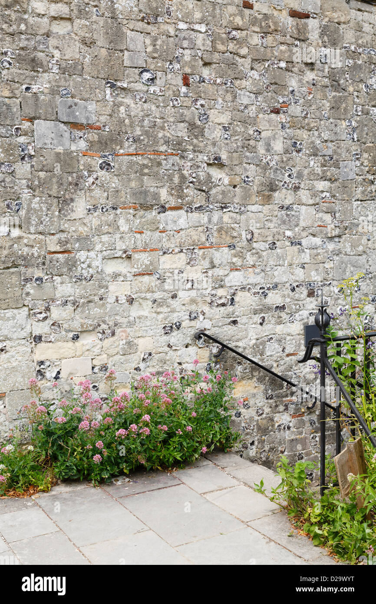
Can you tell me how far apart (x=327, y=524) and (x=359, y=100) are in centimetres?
414

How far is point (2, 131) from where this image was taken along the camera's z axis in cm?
375

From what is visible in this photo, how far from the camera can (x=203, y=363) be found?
464cm

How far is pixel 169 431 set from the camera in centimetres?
398

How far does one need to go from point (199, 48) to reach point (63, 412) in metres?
3.07

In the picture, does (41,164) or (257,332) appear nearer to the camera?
(41,164)

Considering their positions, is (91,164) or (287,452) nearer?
(91,164)

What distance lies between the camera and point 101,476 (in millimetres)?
3699

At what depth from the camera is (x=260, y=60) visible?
15.7 feet

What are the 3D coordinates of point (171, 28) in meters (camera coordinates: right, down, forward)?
(-0.13, -2.16, 4.33)

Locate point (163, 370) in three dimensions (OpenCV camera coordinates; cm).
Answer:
(-20, 55, 446)

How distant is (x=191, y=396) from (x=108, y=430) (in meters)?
0.95

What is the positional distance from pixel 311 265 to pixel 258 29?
2.15 m

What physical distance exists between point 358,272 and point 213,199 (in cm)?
188

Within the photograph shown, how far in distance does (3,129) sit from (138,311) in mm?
1633

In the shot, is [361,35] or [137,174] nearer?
[137,174]

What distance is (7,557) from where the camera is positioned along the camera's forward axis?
2764 millimetres

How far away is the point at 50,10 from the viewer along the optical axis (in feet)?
12.7

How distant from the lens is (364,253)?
559 cm

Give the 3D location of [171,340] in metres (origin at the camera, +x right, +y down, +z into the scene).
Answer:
(-0.14, 0.31, 4.48)

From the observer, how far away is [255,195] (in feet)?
15.9
